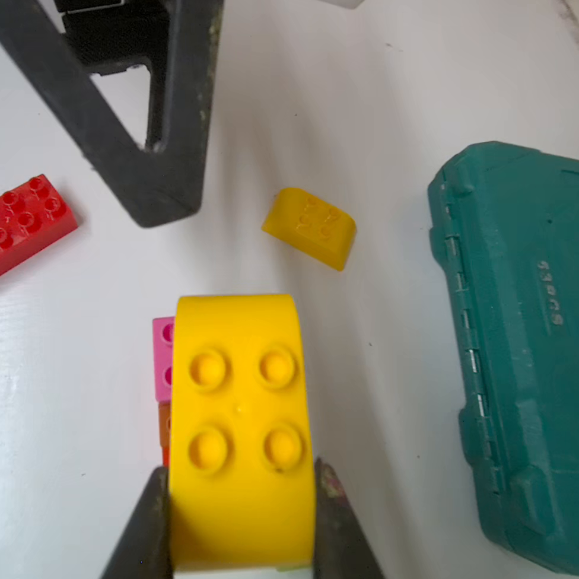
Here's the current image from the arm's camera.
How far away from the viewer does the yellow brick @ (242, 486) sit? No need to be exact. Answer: 3 inches
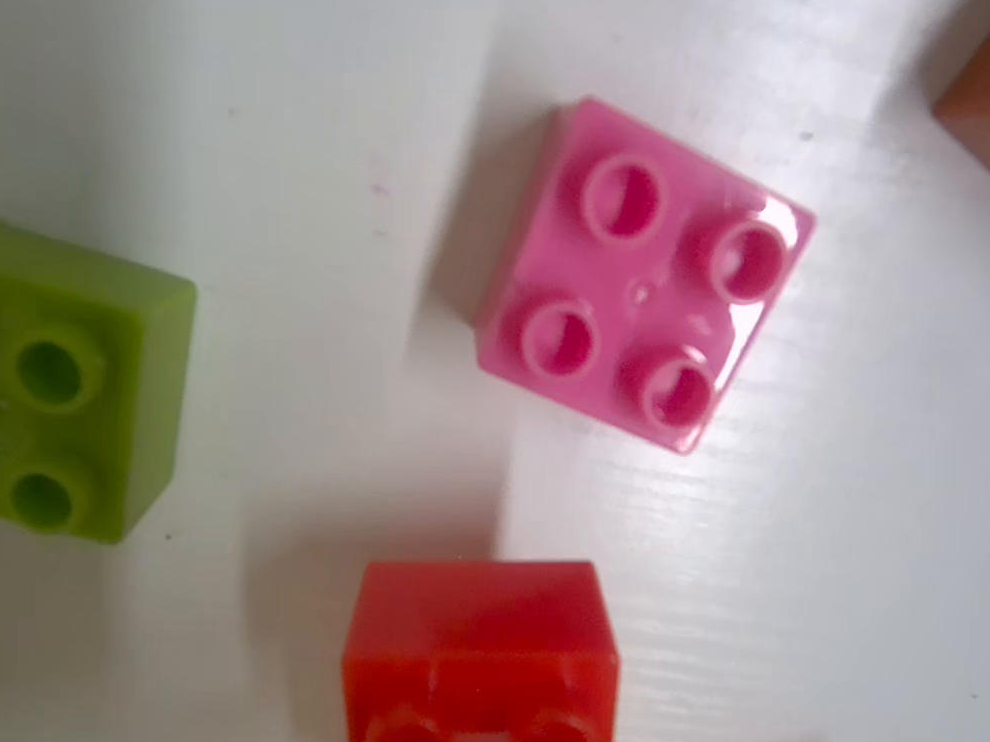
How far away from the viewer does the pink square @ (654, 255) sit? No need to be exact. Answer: 3 inches
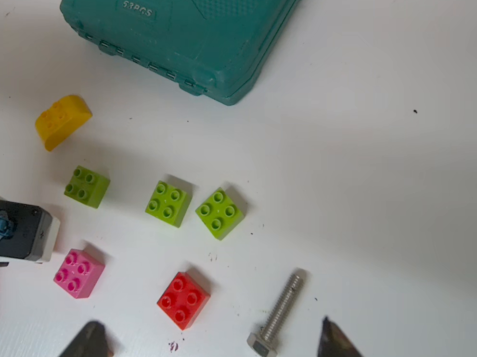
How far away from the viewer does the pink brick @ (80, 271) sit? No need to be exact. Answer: 12 inches
